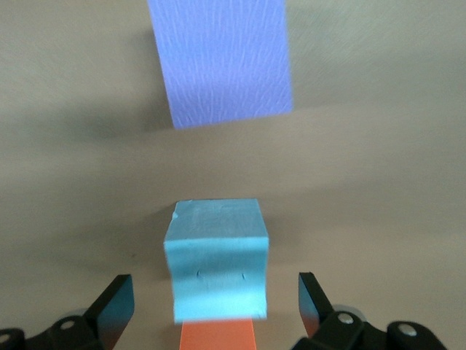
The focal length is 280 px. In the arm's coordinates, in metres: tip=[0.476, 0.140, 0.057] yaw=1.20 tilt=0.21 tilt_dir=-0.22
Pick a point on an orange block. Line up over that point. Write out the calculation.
Orange block: at (217, 337)
Where the gripper would land: (216, 278)
Gap right in the image ≈ -0.002 m
Gap up in the image ≈ -0.093 m
Image right, in the arm's axes = (cos(yaw), sin(yaw)) = (cos(1.20), sin(1.20)) = (0.362, 0.932)
Image up, in the arm's axes = (-sin(yaw), cos(yaw)) = (-0.932, 0.362)
Move = gap right * image right + gap up * image up = -0.002 * (0.362, 0.932) + (-0.093) * (-0.932, 0.362) = (0.086, -0.036) m
Goal = tip + move = (0.476, 0.140) + (0.086, -0.036) = (0.562, 0.104) m
Distance to move = sqrt(0.086^2 + (-0.036)^2) = 0.093 m
Already lined up (within 0.02 m)? 0.093 >= 0.02, so no
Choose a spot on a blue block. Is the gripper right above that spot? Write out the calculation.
Blue block: at (217, 258)
Where the gripper would land: (216, 278)
Gap right in the image ≈ 0.001 m
Gap up in the image ≈ 0.016 m
Image right, in the arm's axes = (cos(yaw), sin(yaw)) = (cos(1.20), sin(1.20)) = (0.362, 0.932)
Image up, in the arm's axes = (-sin(yaw), cos(yaw)) = (-0.932, 0.362)
Move = gap right * image right + gap up * image up = 0.001 * (0.362, 0.932) + 0.016 * (-0.932, 0.362) = (-0.015, 0.007) m
Goal = tip + move = (0.476, 0.140) + (-0.015, 0.007) = (0.461, 0.147) m
Distance to move = sqrt((-0.015)^2 + 0.007^2) = 0.017 m
Lined up (within 0.02 m)? 0.017 < 0.02, so yes
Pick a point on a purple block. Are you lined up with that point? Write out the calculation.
Purple block: at (222, 61)
Where the gripper would land: (216, 278)
Gap right in the image ≈ 0.006 m
Gap up in the image ≈ 0.116 m
Image right, in the arm's axes = (cos(yaw), sin(yaw)) = (cos(1.20), sin(1.20)) = (0.362, 0.932)
Image up, in the arm's axes = (-sin(yaw), cos(yaw)) = (-0.932, 0.362)
Move = gap right * image right + gap up * image up = 0.006 * (0.362, 0.932) + 0.116 * (-0.932, 0.362) = (-0.106, 0.048) m
Goal = tip + move = (0.476, 0.140) + (-0.106, 0.048) = (0.370, 0.188) m
Distance to move = sqrt((-0.106)^2 + 0.048^2) = 0.116 m
Lined up (within 0.02 m)? 0.116 >= 0.02, so no
